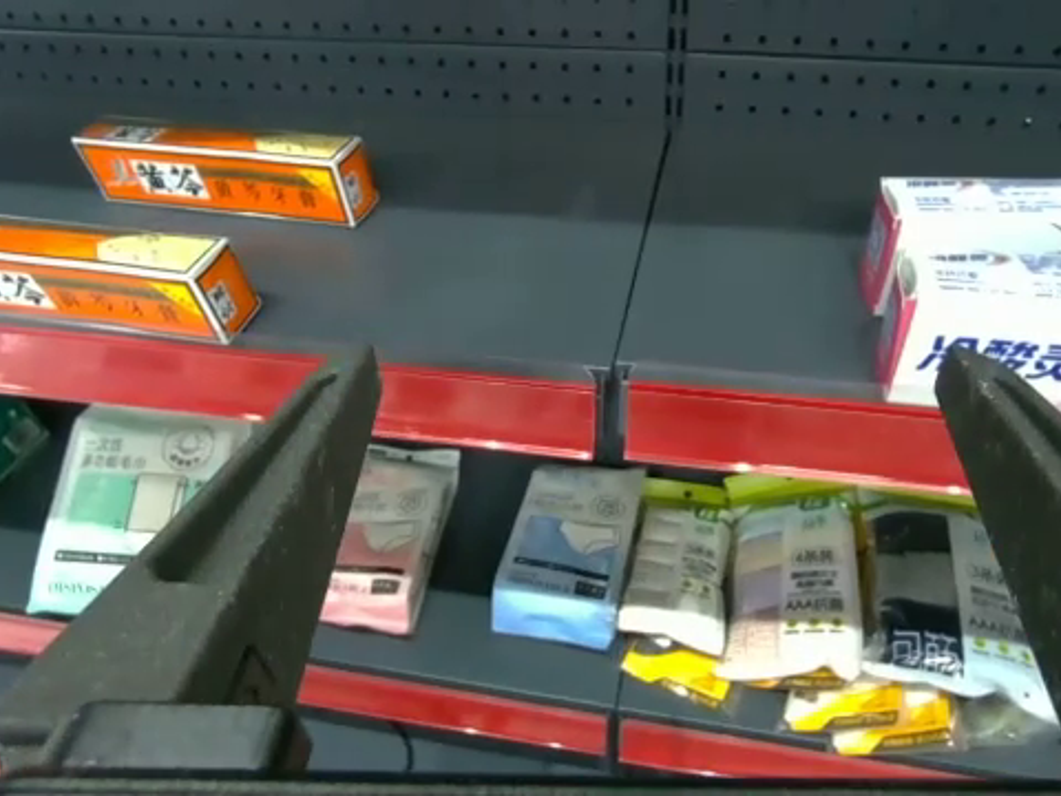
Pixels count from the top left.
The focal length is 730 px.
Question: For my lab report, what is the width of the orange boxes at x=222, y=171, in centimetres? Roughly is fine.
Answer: It's about 5 cm across.

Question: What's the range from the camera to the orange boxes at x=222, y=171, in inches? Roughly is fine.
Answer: The orange boxes at x=222, y=171 sits about 18 in away.

